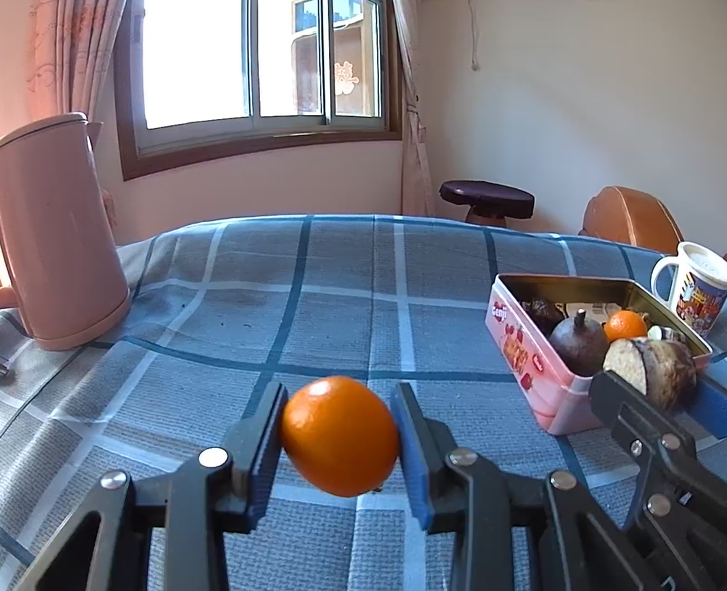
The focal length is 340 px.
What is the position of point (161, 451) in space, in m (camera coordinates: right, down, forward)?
(-0.123, 0.096, 0.167)

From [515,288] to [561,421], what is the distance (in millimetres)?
153

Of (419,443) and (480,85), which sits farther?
(480,85)

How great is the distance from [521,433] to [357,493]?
0.149 m

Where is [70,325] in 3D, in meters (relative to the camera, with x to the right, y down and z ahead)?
(-0.292, 0.028, 0.248)

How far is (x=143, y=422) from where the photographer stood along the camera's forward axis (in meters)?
0.184

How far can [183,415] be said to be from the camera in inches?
7.74

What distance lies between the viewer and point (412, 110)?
212.7 centimetres

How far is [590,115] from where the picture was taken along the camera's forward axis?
1.708m

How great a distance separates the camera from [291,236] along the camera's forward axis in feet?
1.235

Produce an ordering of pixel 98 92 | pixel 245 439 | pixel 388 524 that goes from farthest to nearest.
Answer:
pixel 98 92
pixel 388 524
pixel 245 439

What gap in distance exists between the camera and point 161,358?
0.800 ft

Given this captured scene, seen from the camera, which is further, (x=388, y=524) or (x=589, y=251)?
(x=589, y=251)

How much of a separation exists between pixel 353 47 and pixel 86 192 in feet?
6.826

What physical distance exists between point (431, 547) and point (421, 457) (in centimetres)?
9.6

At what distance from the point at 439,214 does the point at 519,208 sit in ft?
2.610

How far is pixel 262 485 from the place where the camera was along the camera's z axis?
0.239 feet

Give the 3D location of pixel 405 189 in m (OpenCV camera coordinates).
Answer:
(0.307, -0.756, 2.363)

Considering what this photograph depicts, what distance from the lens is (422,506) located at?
0.070 meters

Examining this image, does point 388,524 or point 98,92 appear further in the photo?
point 98,92

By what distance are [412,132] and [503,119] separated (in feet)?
2.223

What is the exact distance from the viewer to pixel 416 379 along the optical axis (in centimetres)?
24.3

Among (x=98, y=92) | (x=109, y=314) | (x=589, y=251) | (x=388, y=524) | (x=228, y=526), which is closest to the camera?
(x=228, y=526)
